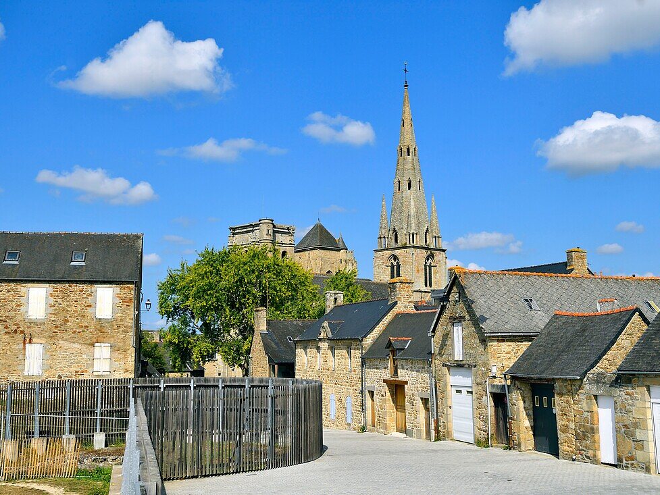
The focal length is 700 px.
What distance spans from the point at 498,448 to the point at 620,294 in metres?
8.40

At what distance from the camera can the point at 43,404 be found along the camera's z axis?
881 inches

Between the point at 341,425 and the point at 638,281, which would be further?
the point at 341,425

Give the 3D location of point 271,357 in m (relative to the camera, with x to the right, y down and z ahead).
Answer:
(-3.42, 6.48, 41.33)

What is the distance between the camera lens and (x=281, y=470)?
18.7 metres

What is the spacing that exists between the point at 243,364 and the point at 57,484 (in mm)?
32395

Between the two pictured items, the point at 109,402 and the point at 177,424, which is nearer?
the point at 177,424

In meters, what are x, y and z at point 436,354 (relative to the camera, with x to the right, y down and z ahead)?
(3.95, 4.00, 26.19)

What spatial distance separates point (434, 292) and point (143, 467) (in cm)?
3881

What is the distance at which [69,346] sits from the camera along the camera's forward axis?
2834 cm

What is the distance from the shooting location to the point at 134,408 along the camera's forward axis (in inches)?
463

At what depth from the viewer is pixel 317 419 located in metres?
20.8

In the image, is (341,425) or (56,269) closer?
(56,269)

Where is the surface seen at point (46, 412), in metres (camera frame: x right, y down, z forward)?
(-9.02, 5.24, 22.33)

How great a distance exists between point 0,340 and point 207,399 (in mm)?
13787

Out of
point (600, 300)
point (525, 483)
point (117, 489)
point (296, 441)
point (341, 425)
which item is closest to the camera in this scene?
point (117, 489)

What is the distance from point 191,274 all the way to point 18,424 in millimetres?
29426

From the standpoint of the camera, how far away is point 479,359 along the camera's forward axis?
919 inches

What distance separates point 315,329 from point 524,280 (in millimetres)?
15542

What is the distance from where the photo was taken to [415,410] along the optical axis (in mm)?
28058

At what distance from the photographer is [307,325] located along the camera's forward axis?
148 feet

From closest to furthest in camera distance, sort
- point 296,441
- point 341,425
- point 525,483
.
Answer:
point 525,483
point 296,441
point 341,425

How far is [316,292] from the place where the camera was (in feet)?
190
